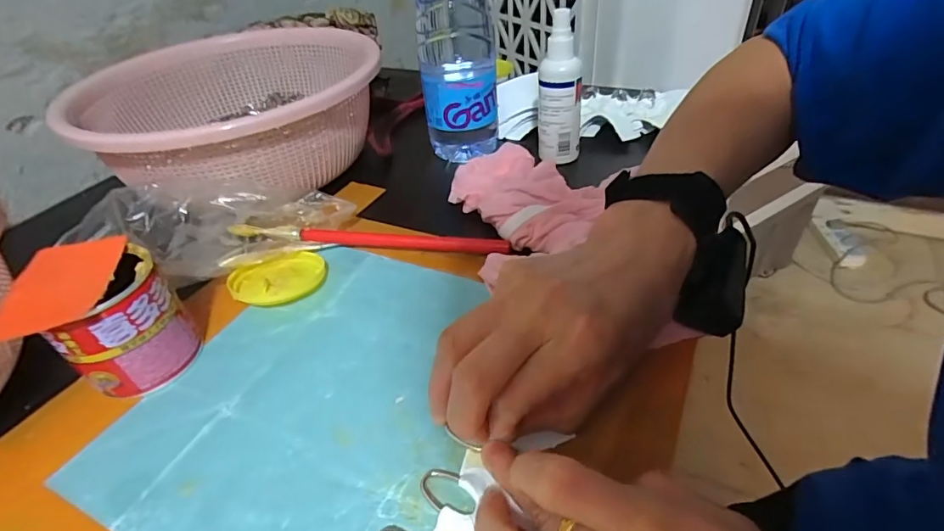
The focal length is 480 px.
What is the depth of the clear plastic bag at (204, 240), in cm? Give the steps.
Opposite edges: (73, 227), (341, 225)
Actual span: about 20.7 cm
Apparent span = sqrt((341 - 73)^2 + (227 - 225)^2) = 268 px
Distance = focal length * actual span / apparent span = 480 * 20.7 / 268 = 37.1 cm
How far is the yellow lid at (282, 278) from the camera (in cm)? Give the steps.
Opposite edges: (229, 293), (327, 265)
Actual span: about 7.5 cm
Apparent span = sqrt((327 - 229)^2 + (293 - 265)^2) = 102 px
Distance = focal length * actual span / apparent span = 480 * 7.5 / 102 = 35.3 cm
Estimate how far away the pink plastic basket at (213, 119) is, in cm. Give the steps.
Opposite edges: (46, 111), (368, 111)
Actual span: about 32.0 cm
Apparent span = 368 - 46 = 322 px
Distance = focal length * actual span / apparent span = 480 * 32.0 / 322 = 47.7 cm
